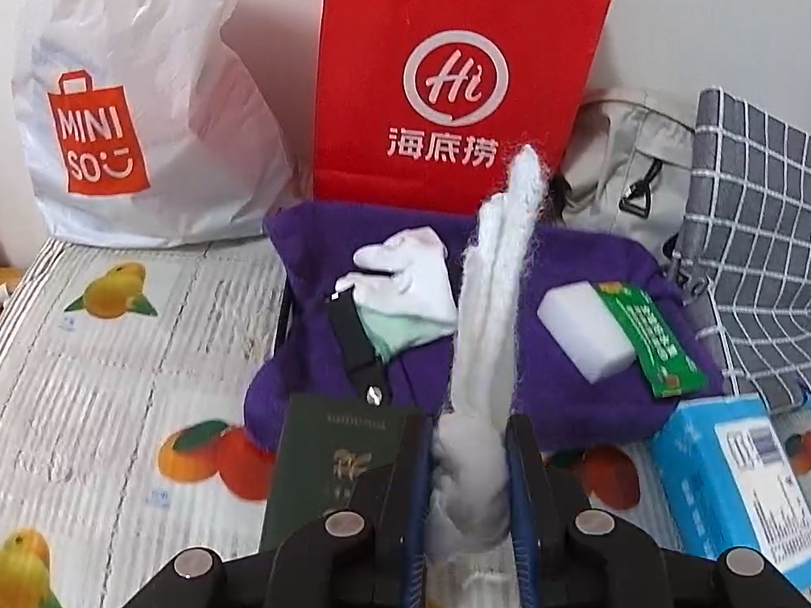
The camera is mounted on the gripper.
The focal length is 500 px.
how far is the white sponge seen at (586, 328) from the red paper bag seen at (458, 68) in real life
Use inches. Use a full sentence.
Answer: From the red paper bag seen at (458, 68) to the white sponge seen at (586, 328) it is 9.1 in.
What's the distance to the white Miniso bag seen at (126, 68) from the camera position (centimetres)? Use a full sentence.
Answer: The white Miniso bag seen at (126, 68) appears at a camera distance of 23.8 cm.
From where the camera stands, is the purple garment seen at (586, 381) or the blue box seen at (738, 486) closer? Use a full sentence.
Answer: Looking at the purple garment seen at (586, 381) and the blue box seen at (738, 486), the camera sits closer to the blue box.
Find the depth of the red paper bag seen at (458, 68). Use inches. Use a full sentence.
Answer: The z-distance from the camera to the red paper bag seen at (458, 68) is 14.4 in.
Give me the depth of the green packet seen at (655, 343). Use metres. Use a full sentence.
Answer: The z-distance from the camera to the green packet seen at (655, 343) is 0.375 m.
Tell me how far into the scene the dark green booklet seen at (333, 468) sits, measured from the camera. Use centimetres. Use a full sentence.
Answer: The range from the camera to the dark green booklet seen at (333, 468) is 22.7 cm.
